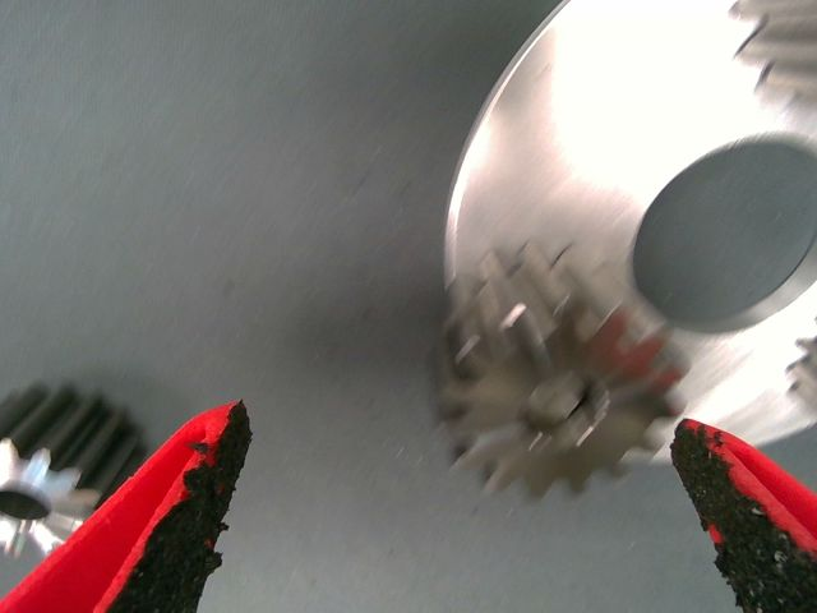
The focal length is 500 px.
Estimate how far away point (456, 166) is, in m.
0.114
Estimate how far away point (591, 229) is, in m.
0.122
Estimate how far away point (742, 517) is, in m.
0.075
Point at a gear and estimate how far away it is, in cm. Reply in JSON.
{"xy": [557, 382], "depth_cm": 9.7}
